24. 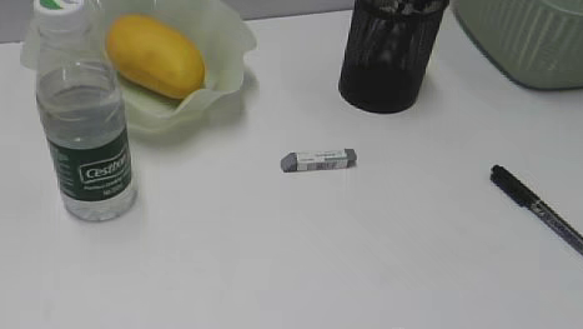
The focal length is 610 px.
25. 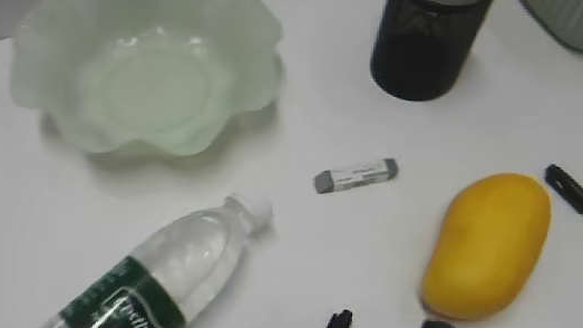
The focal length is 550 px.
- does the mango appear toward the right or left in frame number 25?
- right
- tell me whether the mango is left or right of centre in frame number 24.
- left
